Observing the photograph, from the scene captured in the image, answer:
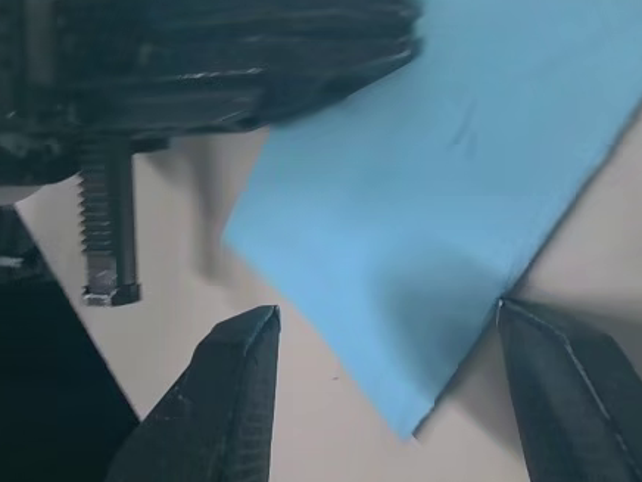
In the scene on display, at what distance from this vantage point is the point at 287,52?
0.359 ft

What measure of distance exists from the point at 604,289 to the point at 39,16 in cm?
11.4

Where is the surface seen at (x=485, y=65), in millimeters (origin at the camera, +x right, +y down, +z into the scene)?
(29, -31, 103)

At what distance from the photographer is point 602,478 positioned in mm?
63

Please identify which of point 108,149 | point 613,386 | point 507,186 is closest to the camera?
point 613,386

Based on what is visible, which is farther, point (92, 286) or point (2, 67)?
point (92, 286)

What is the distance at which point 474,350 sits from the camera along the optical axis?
0.106 metres

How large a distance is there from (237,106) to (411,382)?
0.065m

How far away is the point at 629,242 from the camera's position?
89 mm

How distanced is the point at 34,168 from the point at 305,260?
2.67 inches

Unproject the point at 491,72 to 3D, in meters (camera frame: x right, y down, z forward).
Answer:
(0.030, -0.030, 0.102)

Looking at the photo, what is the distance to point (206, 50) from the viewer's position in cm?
11.2

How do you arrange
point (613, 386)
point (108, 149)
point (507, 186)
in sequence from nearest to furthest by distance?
point (613, 386) < point (507, 186) < point (108, 149)

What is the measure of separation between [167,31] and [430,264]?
0.069 m

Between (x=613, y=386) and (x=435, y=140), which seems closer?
(x=613, y=386)

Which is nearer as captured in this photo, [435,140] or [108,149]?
[435,140]

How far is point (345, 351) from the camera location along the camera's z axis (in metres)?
0.132

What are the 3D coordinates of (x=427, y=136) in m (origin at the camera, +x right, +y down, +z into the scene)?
(0.021, -0.020, 0.112)

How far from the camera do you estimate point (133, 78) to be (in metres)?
0.117

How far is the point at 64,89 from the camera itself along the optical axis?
11.9cm

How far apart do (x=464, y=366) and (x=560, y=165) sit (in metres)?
0.041

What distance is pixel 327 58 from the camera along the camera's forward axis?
110 millimetres

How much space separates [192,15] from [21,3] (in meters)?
0.030
